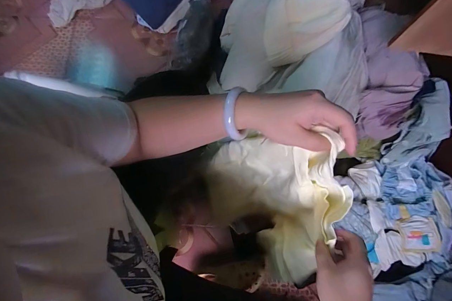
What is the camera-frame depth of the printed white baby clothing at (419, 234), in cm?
67.3
